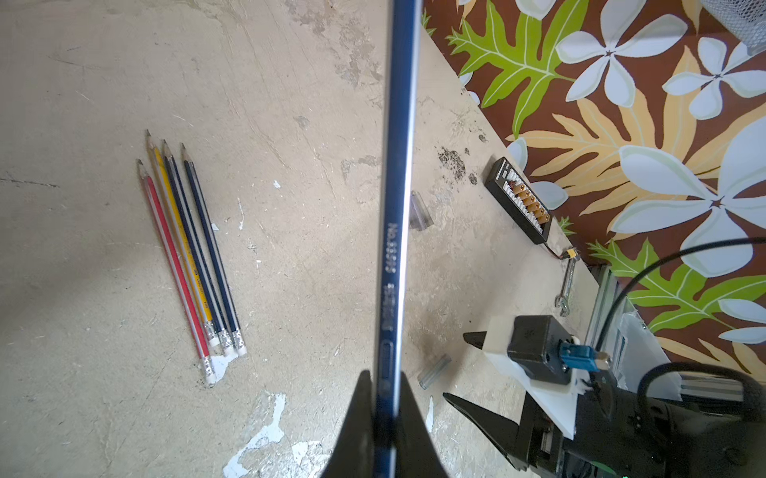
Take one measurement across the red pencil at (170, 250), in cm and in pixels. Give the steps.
Real size: about 18.4 cm
Opposite edges: (142, 163), (213, 384)
Apparent size = sqrt((213 - 142)^2 + (384 - 163)^2) = 232 px
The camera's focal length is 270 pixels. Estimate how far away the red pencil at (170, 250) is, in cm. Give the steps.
Depth = focal length * real size / apparent size = 270 * 18.4 / 232 = 21.4 cm
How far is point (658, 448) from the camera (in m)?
0.180
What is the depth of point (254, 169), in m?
0.277
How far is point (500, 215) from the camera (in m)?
0.451
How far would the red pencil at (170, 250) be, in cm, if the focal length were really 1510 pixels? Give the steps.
Depth = focal length * real size / apparent size = 1510 * 18.4 / 232 = 119.8 cm
